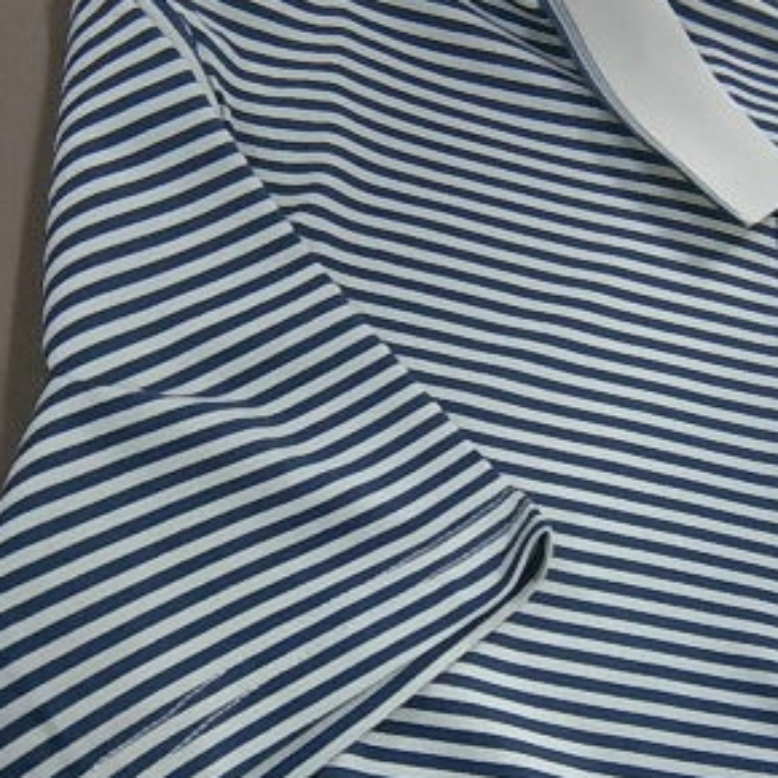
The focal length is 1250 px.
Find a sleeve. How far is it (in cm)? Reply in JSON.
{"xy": [250, 540], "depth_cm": 27.5}
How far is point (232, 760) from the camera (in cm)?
25.8
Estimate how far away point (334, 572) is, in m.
0.279
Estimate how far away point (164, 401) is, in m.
0.278
